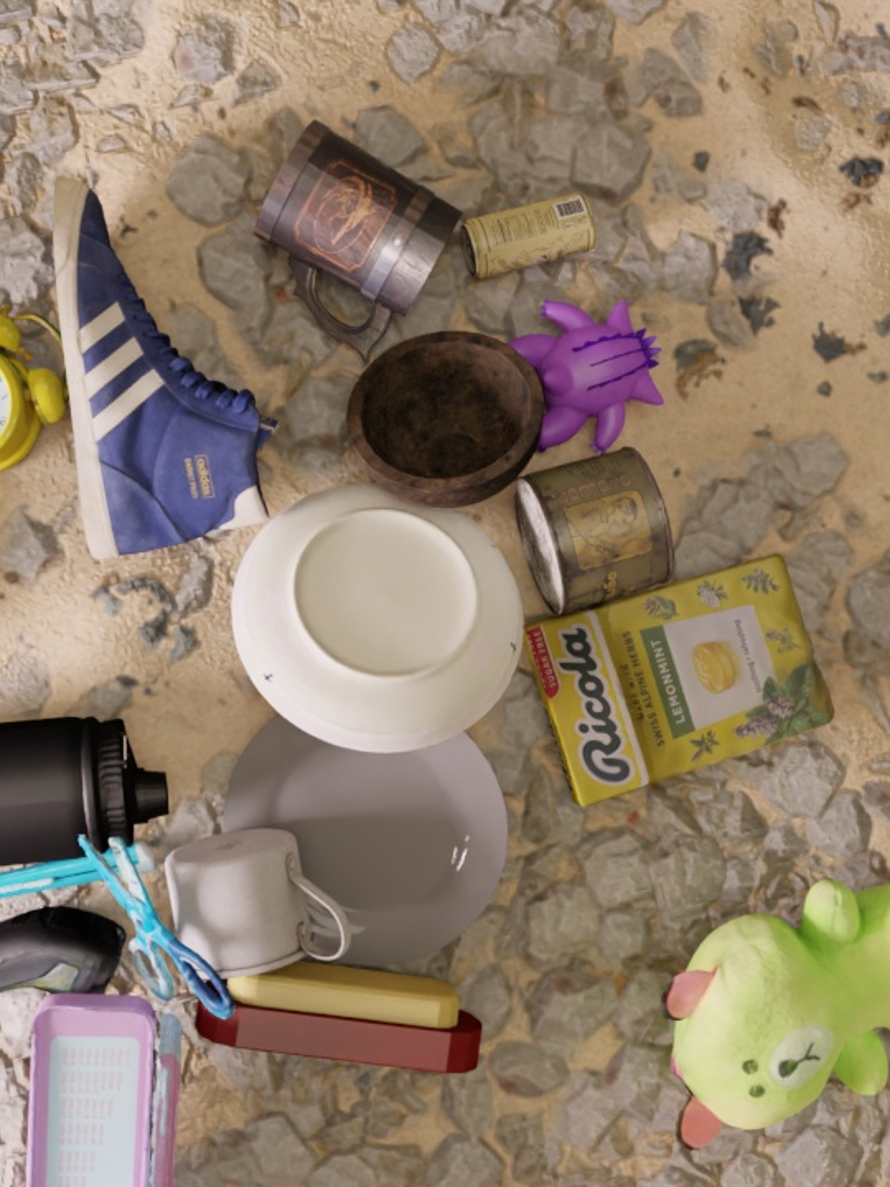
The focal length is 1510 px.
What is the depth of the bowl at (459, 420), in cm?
94.7
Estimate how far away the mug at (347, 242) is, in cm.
95.0
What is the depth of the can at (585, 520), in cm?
94.2
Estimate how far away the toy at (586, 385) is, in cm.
96.4
